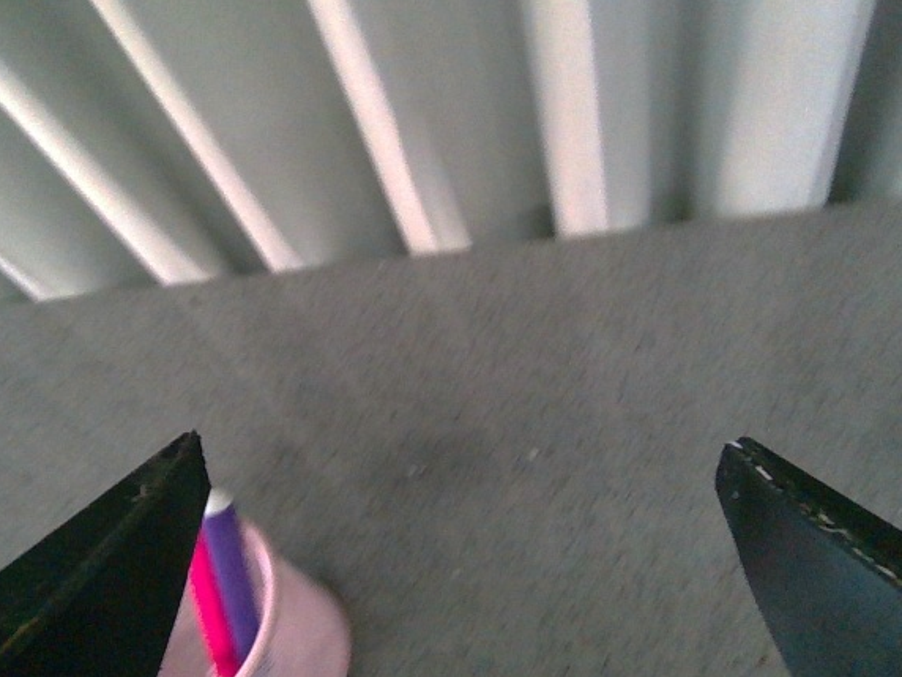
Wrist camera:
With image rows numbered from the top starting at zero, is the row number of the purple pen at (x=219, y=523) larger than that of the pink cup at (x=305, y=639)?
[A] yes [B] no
[B] no
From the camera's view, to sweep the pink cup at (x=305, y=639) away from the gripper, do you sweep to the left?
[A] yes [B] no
[A] yes
